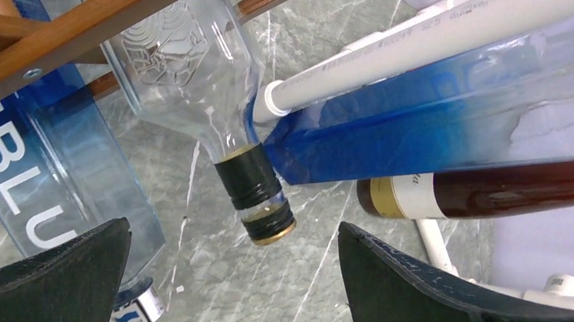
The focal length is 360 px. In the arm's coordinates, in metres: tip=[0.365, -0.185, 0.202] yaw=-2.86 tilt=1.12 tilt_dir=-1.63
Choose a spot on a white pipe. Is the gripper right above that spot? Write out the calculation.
White pipe: pixel (520, 7)
Going straight down, the gripper lands at: (148, 229)
Gap right in the picture ~ 0.114 m
Gap up in the picture ~ 0.104 m
Picture right, in the arm's axes = (cos(yaw), sin(yaw)) = (cos(-2.86), sin(-2.86)) = (-0.961, -0.278)
Picture up, in the arm's axes = (-sin(yaw), cos(yaw)) = (0.278, -0.961)
Move = gap right * picture right + gap up * picture up = 0.114 * (-0.961, -0.278) + 0.104 * (0.278, -0.961) = (-0.081, -0.132) m
Target = tip + move = (0.365, -0.185) + (-0.081, -0.132) = (0.284, -0.317) m
Distance to move = sqrt((-0.081)**2 + (-0.132)**2) = 0.155 m
Lined up (within 0.02 m)? 0.155 >= 0.02, so no
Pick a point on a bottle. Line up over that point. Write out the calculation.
Bottle: pixel (503, 191)
Going straight down, the gripper lands at: (148, 229)
Gap right in the picture ~ 0.300 m
Gap up in the picture ~ 0.037 m
Picture right, in the arm's axes = (cos(yaw), sin(yaw)) = (cos(-2.86), sin(-2.86)) = (-0.961, -0.278)
Picture up, in the arm's axes = (-sin(yaw), cos(yaw)) = (0.278, -0.961)
Move = gap right * picture right + gap up * picture up = 0.300 * (-0.961, -0.278) + 0.037 * (0.278, -0.961) = (-0.278, -0.119) m
Target = tip + move = (0.365, -0.185) + (-0.278, -0.119) = (0.087, -0.304) m
Distance to move = sqrt((-0.278)**2 + (-0.119)**2) = 0.302 m
Lined up to begin with (within 0.02 m)? 0.302 >= 0.02, so no
